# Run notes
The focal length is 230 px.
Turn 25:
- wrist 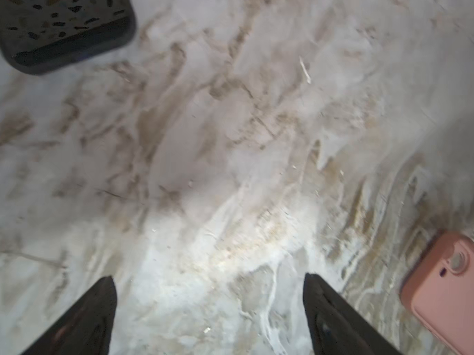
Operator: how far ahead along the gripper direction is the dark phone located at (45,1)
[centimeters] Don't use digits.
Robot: nine centimetres
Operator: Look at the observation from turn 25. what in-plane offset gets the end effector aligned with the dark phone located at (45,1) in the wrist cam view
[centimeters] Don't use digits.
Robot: nine centimetres to the left, ten centimetres up
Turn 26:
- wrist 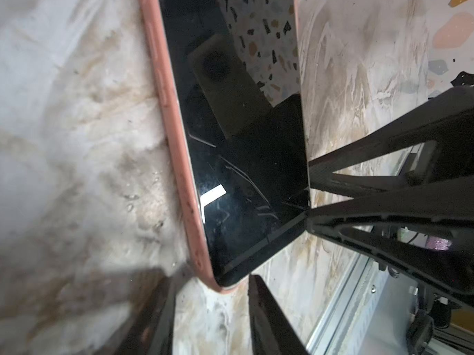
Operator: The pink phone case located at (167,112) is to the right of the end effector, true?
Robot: no
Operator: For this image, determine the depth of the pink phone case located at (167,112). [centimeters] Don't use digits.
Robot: nine centimetres
